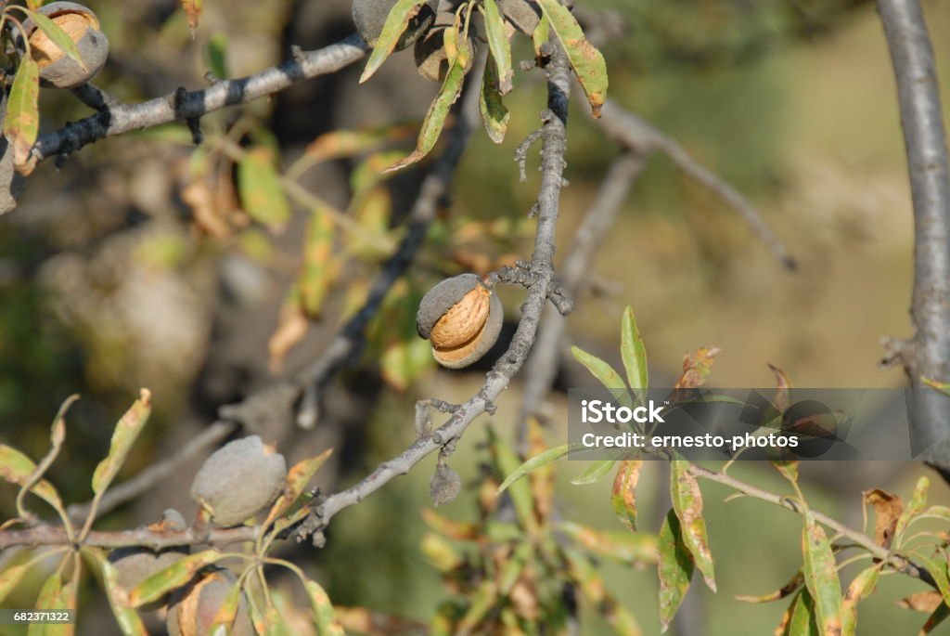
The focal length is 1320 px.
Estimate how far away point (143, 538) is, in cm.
51.9
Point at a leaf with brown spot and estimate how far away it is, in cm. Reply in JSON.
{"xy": [691, 517], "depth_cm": 51.4}
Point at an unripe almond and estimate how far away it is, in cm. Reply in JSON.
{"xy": [460, 320], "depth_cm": 48.2}
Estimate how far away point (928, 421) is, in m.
0.58
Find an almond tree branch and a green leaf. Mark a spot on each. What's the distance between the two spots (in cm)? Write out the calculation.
Almond tree branch: at (520, 333), depth ≈ 45.4 cm
Green leaf: at (438, 109), depth ≈ 48.1 cm
Difference in the image plane ≈ 8.6 cm
Depth difference = 48.1 − 45.4 = 2.7 cm
Distance = √(difference in the image plane² + depth difference²) = √(8.6² + 2.7²) = 9.0 cm
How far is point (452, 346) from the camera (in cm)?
49.3
